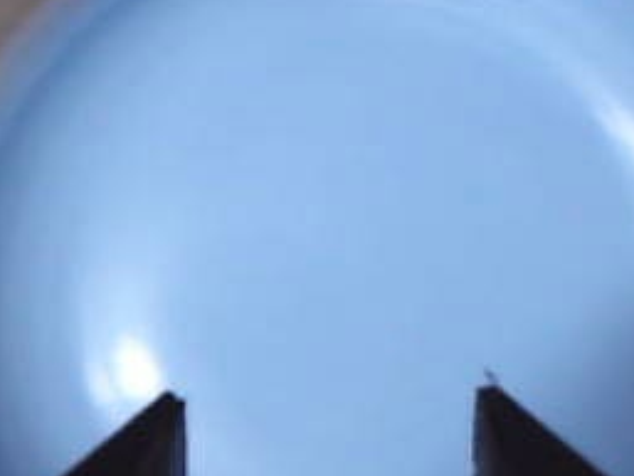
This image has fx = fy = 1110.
> Quick one: depth of pixel (x=82, y=314)?
A: 127 mm
B: 592 mm
C: 274 mm
D: 58 mm
C: 274 mm
> Quick one: depth of pixel (x=415, y=183)?
A: 131 mm
B: 280 mm
B: 280 mm
> Quick one: depth of pixel (x=341, y=127)?
A: 531 mm
B: 281 mm
B: 281 mm
